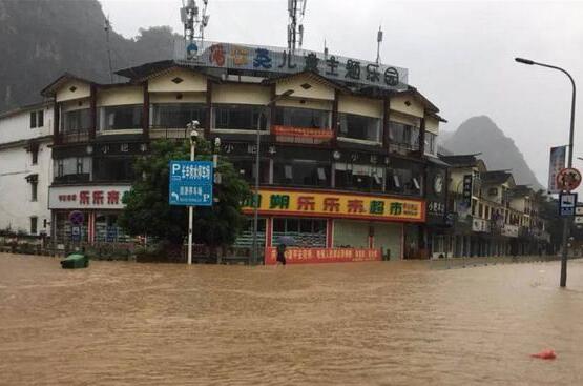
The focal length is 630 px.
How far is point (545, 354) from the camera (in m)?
8.297
